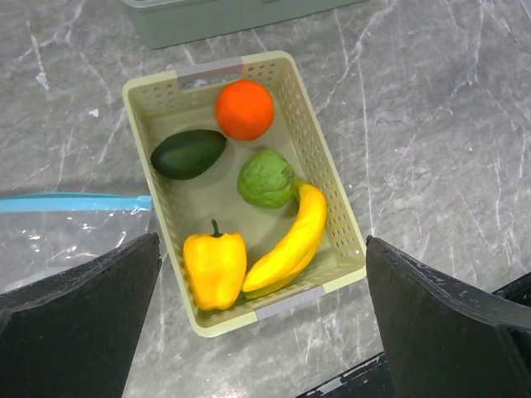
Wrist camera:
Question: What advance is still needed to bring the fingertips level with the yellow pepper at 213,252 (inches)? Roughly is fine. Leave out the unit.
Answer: 5

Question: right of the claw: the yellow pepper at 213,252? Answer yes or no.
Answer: no

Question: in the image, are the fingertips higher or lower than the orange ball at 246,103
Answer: lower

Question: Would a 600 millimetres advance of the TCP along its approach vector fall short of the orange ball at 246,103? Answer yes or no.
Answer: no

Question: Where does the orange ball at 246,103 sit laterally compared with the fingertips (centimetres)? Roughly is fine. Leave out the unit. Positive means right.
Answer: -3

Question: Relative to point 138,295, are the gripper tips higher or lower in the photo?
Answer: higher

